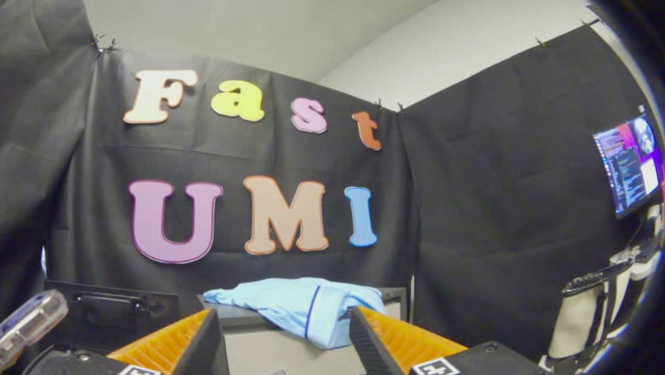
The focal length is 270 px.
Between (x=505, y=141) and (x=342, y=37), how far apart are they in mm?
2016

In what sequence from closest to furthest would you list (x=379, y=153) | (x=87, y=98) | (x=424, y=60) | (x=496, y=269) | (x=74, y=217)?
(x=74, y=217) < (x=87, y=98) < (x=496, y=269) < (x=379, y=153) < (x=424, y=60)

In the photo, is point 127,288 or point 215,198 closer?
point 127,288

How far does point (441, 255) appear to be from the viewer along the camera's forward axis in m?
1.219

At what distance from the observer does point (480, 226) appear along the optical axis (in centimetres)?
110.2

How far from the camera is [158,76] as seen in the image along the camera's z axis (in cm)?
81.1

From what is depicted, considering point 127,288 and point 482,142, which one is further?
point 482,142

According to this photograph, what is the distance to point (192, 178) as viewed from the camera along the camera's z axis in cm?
77.1

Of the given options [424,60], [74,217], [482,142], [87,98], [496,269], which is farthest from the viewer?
[424,60]

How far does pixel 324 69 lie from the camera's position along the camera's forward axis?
2.778m

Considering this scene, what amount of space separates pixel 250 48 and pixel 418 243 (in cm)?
240.9

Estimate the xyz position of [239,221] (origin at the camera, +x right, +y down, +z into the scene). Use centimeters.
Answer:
(-29.6, 12.6, 81.5)

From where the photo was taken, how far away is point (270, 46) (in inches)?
88.04

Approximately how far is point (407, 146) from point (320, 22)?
5.223 ft

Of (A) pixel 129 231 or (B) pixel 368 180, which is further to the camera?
(B) pixel 368 180

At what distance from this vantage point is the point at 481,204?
1121 millimetres

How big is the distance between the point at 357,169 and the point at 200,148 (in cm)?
72.1

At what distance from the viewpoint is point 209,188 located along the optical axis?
0.789 meters

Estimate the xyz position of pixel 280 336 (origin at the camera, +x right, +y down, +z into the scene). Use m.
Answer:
(-0.064, 0.238, 0.313)

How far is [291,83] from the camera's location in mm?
1262

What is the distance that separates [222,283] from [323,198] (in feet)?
1.770

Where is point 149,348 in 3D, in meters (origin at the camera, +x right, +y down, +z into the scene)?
(-0.077, 0.083, 0.076)

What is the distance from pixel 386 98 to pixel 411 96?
26.7 centimetres
